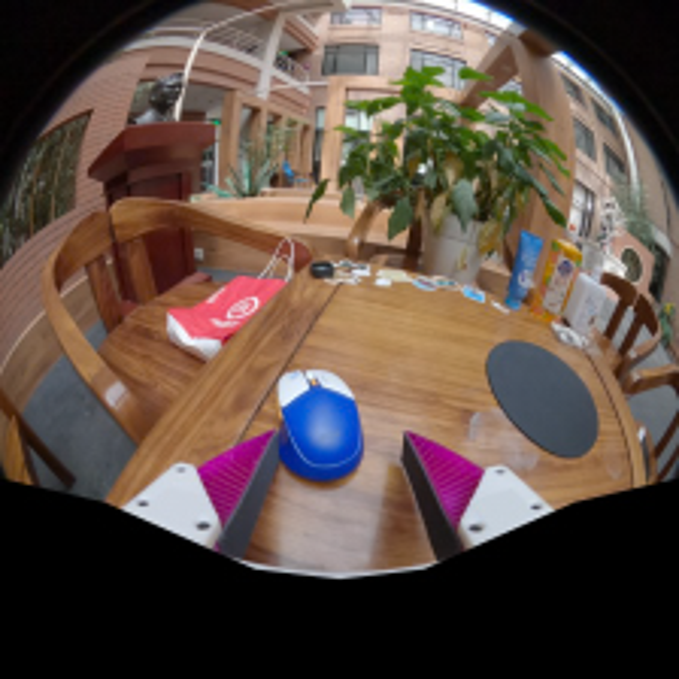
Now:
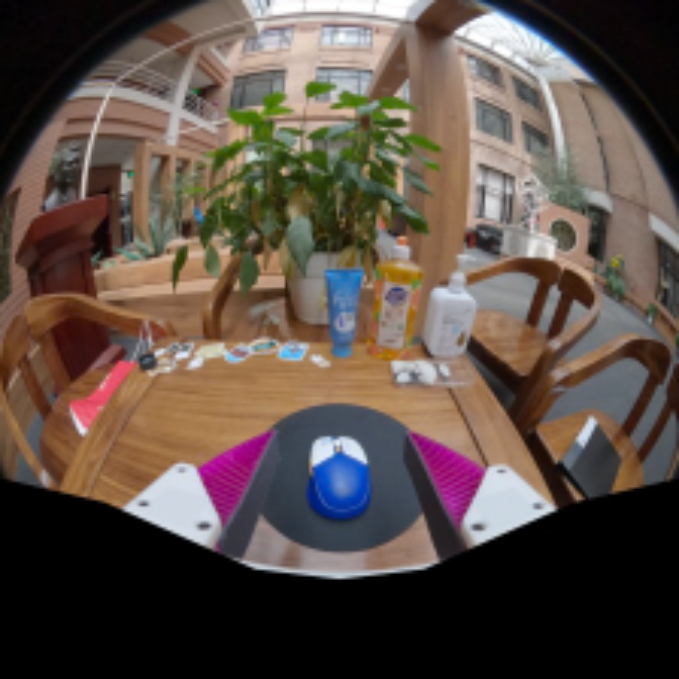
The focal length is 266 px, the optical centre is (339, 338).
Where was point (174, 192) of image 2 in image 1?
[265, 143]
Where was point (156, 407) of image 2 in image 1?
[354, 314]
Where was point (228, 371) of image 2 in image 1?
[423, 296]
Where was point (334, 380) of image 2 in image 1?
[517, 326]
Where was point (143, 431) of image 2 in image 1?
[348, 336]
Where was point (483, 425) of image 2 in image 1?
[609, 386]
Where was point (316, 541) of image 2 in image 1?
[553, 446]
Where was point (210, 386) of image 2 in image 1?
[412, 305]
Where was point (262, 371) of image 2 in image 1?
[455, 303]
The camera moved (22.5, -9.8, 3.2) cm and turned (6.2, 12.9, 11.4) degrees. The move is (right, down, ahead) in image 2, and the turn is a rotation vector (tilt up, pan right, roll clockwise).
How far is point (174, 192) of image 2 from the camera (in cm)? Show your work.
Match in image 1: (265, 143)
Lens distortion: too large to triangulate
Depth by eye ≈ 414.3 cm
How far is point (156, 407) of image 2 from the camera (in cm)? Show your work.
Match in image 1: (354, 314)
Lens distortion: too large to triangulate
Depth by eye ≈ 33.3 cm
